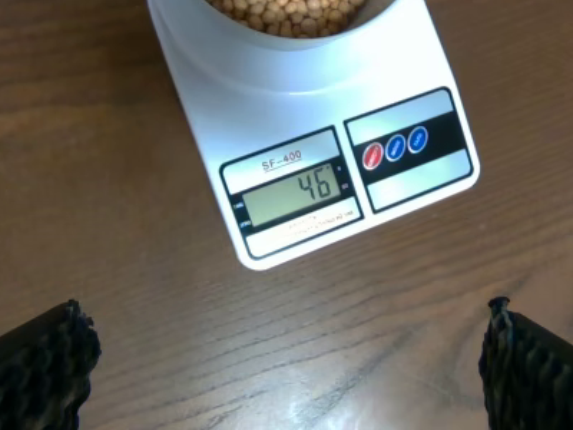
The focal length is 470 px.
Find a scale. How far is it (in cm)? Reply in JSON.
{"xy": [328, 123], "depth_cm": 25.8}
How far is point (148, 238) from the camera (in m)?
0.259
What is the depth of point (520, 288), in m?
0.291
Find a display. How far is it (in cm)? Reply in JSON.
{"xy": [307, 188], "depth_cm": 25.7}
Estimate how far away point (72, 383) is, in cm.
9.0
